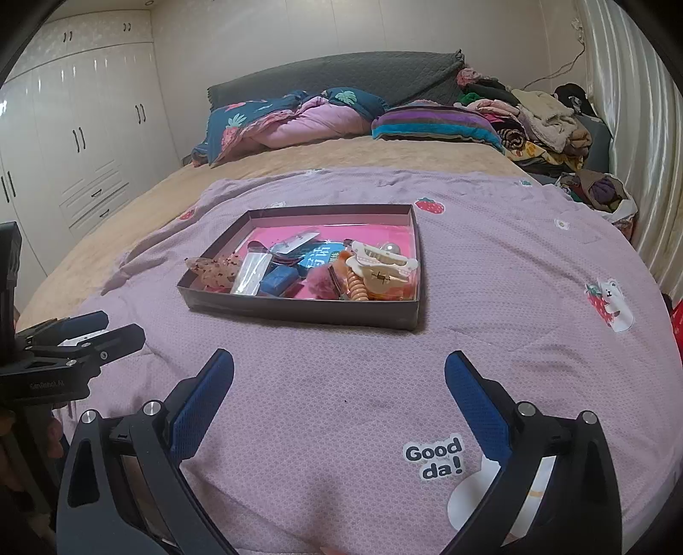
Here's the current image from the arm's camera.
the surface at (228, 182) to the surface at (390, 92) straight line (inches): 61.8
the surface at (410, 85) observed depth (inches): 58.9
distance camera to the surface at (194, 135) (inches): 84.3
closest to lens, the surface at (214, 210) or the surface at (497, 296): surface at (497, 296)
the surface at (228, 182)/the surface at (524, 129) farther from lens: surface at (524, 129)
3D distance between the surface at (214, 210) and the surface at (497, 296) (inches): 24.2
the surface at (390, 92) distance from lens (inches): 61.2
